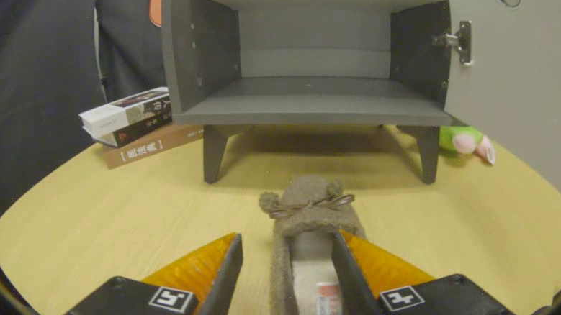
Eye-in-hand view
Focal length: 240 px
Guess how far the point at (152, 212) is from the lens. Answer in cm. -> 24.5 centimetres
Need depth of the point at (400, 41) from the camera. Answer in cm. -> 32.9 centimetres
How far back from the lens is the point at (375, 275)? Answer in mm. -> 91 millimetres
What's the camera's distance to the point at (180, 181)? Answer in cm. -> 30.5 centimetres
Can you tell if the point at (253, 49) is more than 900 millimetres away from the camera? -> no
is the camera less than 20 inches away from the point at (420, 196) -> yes
